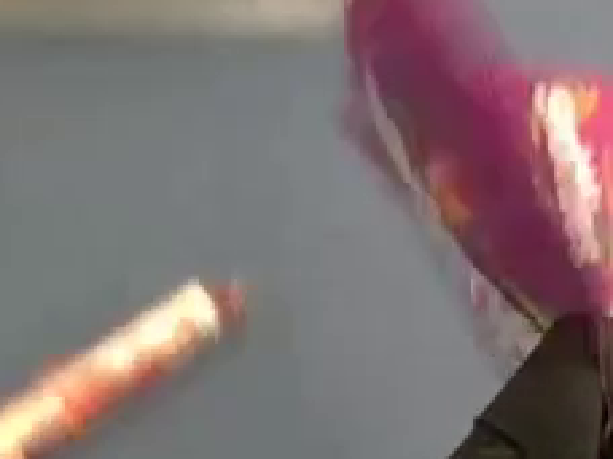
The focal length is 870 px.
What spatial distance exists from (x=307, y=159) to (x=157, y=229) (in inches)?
1.77

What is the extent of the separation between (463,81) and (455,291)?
124mm

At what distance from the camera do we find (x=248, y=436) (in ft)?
0.72

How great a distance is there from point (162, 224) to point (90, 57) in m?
0.05

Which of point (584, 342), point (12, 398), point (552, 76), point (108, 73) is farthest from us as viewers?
point (552, 76)

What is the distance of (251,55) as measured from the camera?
26.7cm

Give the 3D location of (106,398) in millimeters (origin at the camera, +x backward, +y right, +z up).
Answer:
(-211, -42, -37)

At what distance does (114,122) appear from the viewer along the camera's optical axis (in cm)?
25.1

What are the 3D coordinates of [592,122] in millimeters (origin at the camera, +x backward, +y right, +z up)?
(-270, 92, 35)

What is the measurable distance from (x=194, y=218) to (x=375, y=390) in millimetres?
65

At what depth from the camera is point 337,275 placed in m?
0.24

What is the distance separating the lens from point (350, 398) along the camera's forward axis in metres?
0.23

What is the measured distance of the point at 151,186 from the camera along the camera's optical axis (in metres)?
0.24

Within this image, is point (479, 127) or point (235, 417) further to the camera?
point (235, 417)

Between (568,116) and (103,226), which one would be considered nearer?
(103,226)

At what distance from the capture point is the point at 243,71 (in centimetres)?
26.4

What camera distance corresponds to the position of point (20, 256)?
232 millimetres

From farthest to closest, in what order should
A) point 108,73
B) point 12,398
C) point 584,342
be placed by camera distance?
point 108,73
point 12,398
point 584,342

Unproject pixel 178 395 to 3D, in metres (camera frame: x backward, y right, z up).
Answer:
(-0.221, -0.028, -0.039)

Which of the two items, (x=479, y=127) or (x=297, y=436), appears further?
(x=297, y=436)

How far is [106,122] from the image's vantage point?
0.823ft

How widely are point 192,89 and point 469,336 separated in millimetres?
104
